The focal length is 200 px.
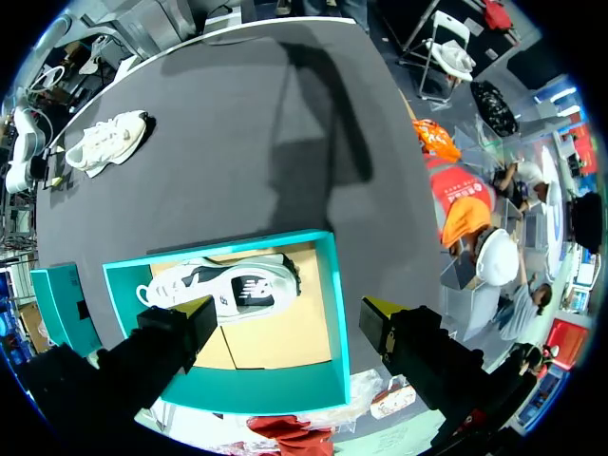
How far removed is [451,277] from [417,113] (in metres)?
1.261

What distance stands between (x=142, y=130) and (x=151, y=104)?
11.3cm

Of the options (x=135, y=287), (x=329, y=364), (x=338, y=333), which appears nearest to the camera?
(x=338, y=333)

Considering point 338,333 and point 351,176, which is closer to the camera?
point 338,333

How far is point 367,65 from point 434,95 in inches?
60.69

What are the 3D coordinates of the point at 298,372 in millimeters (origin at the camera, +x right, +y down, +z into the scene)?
(6, 302, 334)

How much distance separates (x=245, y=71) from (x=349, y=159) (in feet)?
1.056

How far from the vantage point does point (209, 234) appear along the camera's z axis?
36.0cm

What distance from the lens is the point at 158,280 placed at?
0.952ft

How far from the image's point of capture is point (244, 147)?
1.187 feet

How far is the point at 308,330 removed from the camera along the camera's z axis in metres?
0.359

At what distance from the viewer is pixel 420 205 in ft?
1.221

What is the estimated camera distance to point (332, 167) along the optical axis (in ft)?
1.203

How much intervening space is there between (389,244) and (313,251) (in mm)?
155

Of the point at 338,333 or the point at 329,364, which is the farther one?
the point at 329,364

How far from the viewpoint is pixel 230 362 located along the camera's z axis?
35.1cm

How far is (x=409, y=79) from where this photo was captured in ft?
3.904

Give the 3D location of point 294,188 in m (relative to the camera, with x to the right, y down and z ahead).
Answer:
(-0.002, -0.068, 0.365)

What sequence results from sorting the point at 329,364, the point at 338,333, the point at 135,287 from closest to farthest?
the point at 338,333, the point at 135,287, the point at 329,364

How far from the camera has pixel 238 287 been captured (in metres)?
0.306

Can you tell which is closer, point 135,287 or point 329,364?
point 135,287

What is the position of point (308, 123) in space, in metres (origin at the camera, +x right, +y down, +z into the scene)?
(0.024, -0.203, 0.365)

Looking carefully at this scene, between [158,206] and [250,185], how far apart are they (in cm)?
21.3
